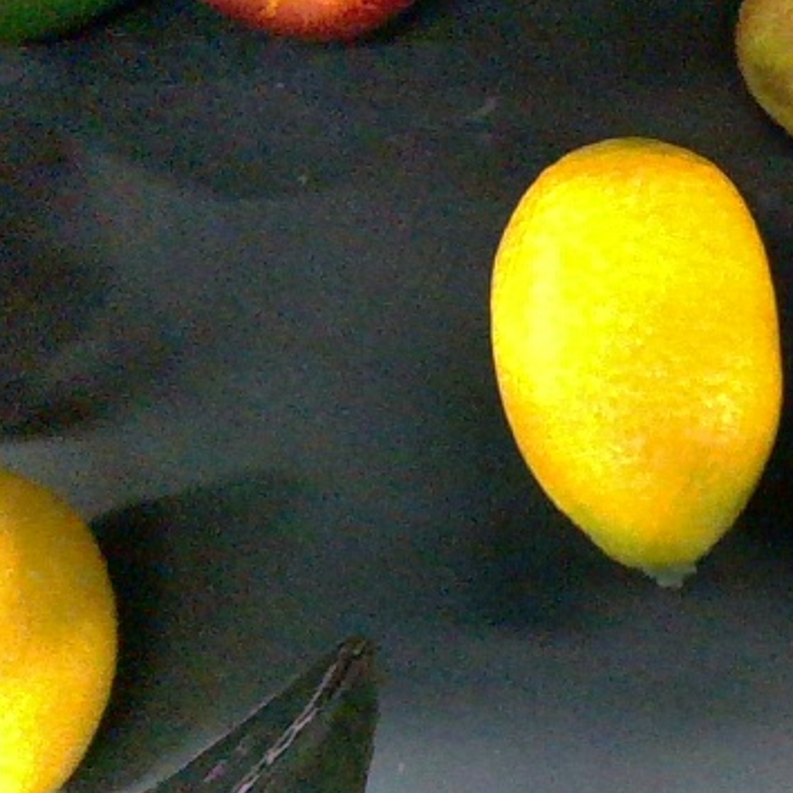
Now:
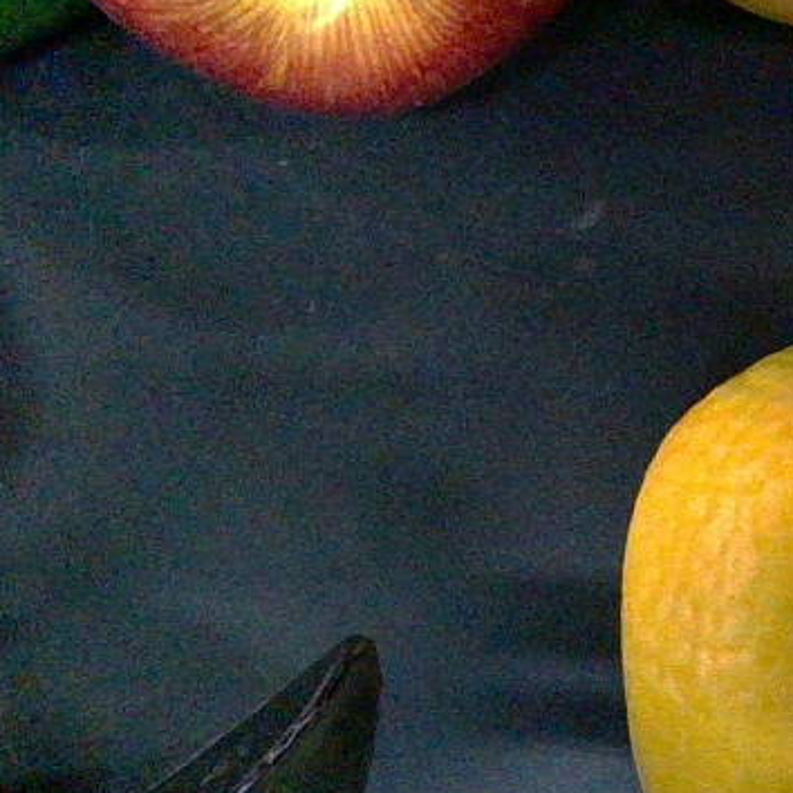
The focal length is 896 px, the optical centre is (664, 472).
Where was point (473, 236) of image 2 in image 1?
[413, 125]
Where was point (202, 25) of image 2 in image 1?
out of view
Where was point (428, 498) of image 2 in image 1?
[389, 306]
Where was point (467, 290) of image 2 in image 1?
[410, 162]
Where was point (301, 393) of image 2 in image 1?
[299, 241]
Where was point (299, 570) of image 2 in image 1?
[301, 362]
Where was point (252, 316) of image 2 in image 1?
[263, 191]
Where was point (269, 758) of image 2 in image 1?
on the gripper
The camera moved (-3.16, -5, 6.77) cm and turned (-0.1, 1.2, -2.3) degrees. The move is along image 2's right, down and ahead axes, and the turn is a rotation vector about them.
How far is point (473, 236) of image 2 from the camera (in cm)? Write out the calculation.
In image 1: (413, 125)
Lens distortion: small
With the camera's turn undone = (413, 125) rotated by (0.1, -1.2, 2.3) degrees = (407, 111)
Disparity in y = 111 − 236 = -125 px
Pixels from centre = 111 − 472 = -361 px
Depth = (focal length × move down − pixels from centre × move ahead) / disparity = (896 × (-5) − (-361) × 6.77) / (-125) = (-4480 − (-2443.97)) / (-125) = -2036.03 / (-125) = 16.3 cm
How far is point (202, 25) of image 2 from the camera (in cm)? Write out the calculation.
In image 1: out of view, so can't triangulate
Estimated depth ≈ 10.7 cm
